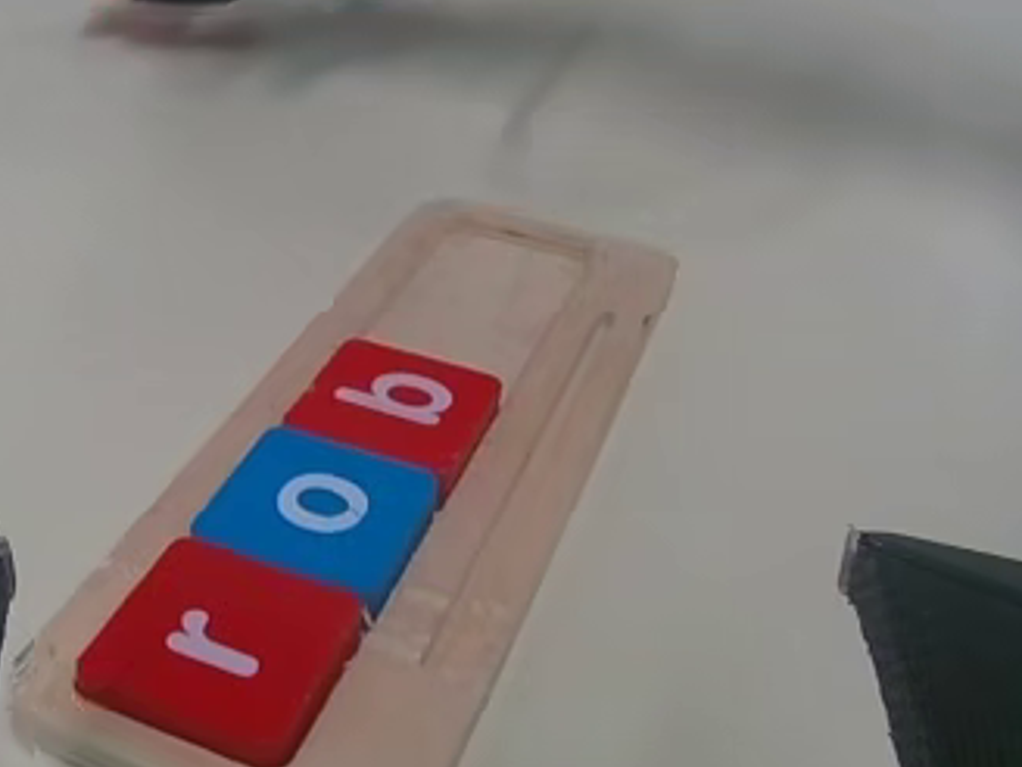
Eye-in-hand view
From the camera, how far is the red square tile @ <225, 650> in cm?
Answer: 16.9 cm
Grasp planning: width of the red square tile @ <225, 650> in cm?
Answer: 3.1 cm
